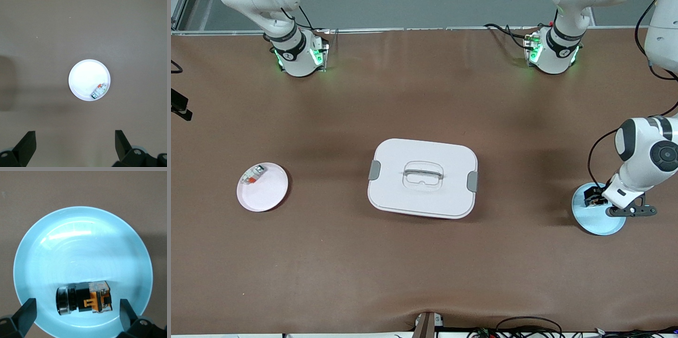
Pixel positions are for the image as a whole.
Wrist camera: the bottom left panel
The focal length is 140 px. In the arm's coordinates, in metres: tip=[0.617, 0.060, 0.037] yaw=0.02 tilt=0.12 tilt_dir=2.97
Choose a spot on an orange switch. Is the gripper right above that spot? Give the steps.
Orange switch: at (84, 297)
Going straight down, the gripper lands at: (79, 304)
Offset right in the image: about 0.006 m
Offset up in the image: about 0.009 m
Image right, in the arm's axes = (cos(yaw), sin(yaw)) = (cos(0.02), sin(0.02)) = (1.000, 0.020)
Image up, in the arm's axes = (-sin(yaw), cos(yaw)) = (-0.020, 1.000)
Move = offset right * image right + offset up * image up = 0.006 * (1.000, 0.020) + 0.009 * (-0.020, 1.000) = (0.006, 0.009) m
Goal = tip + move = (0.617, 0.060) + (0.006, 0.009) = (0.623, 0.069) m
Distance to move = sqrt(0.006^2 + 0.009^2) = 0.011 m
Lined up (within 0.02 m)? 0.011 < 0.02, so yes
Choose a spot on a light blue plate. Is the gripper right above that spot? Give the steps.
Light blue plate: at (79, 244)
Going straight down, the gripper lands at: (79, 304)
Offset right in the image: about -0.003 m
Offset up in the image: about 0.072 m
Image right, in the arm's axes = (cos(yaw), sin(yaw)) = (cos(0.02), sin(0.02)) = (1.000, 0.020)
Image up, in the arm's axes = (-sin(yaw), cos(yaw)) = (-0.020, 1.000)
Move = offset right * image right + offset up * image up = -0.003 * (1.000, 0.020) + 0.072 * (-0.020, 1.000) = (-0.004, 0.072) m
Goal = tip + move = (0.617, 0.060) + (-0.004, 0.072) = (0.613, 0.132) m
Distance to move = sqrt((-0.004)^2 + 0.072^2) = 0.072 m
Lined up (within 0.02 m)? 0.072 >= 0.02, so no
